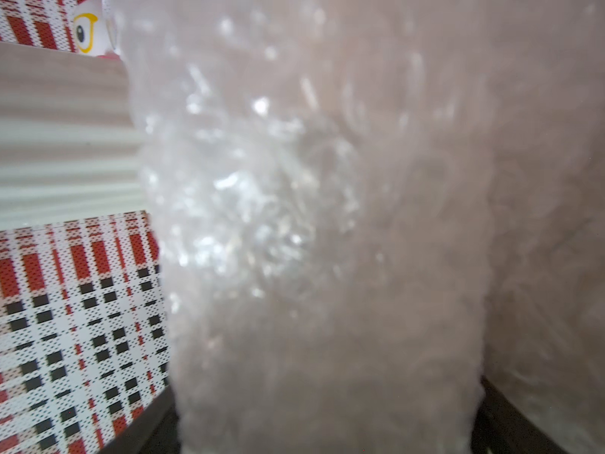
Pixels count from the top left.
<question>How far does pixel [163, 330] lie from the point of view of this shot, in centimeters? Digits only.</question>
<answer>64.1</answer>
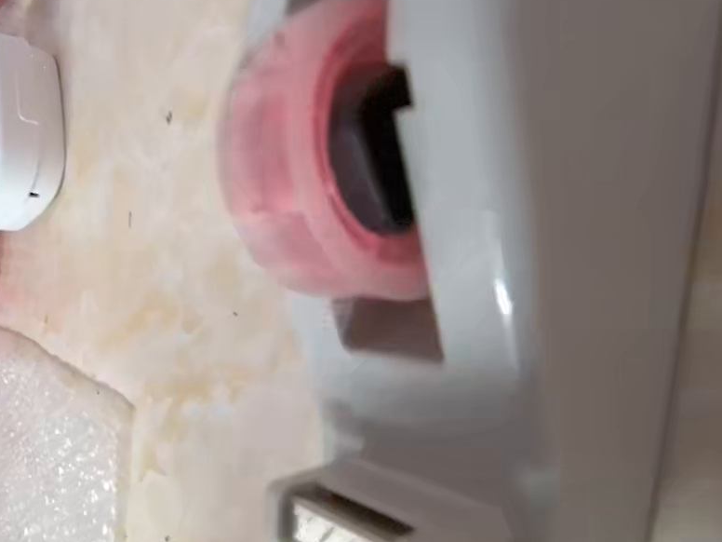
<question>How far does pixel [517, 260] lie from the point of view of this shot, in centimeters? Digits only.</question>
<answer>9.0</answer>
